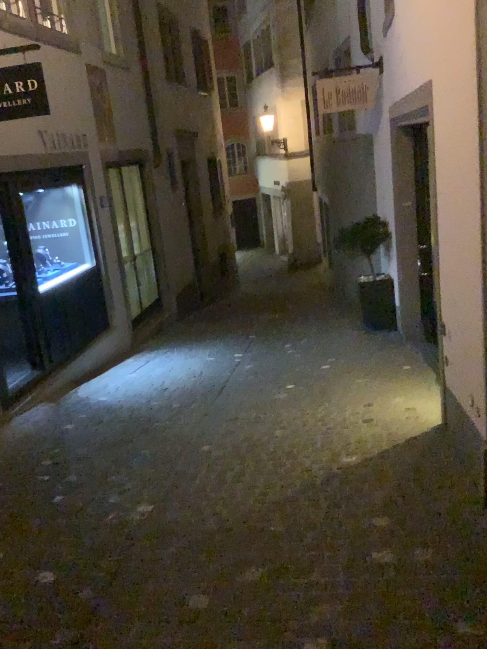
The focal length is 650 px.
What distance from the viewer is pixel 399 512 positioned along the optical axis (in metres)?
3.27

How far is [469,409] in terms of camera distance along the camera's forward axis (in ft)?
11.0

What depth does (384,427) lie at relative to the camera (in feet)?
14.4

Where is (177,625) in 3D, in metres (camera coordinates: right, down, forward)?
(-0.26, 1.18, 2.58)

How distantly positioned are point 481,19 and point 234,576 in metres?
2.52

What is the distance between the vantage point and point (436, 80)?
342 centimetres

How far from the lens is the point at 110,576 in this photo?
9.78 feet

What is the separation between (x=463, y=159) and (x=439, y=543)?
1745 millimetres

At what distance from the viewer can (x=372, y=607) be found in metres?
2.55

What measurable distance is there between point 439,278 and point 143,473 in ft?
7.27

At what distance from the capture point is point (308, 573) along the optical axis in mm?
2828

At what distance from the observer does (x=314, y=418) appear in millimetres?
4768

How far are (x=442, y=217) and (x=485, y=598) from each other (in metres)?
1.95

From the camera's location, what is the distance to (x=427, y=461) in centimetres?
381

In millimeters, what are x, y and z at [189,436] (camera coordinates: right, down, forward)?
(-399, 828, 4827)

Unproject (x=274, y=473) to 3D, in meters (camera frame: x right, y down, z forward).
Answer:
(0.19, 0.90, 3.97)
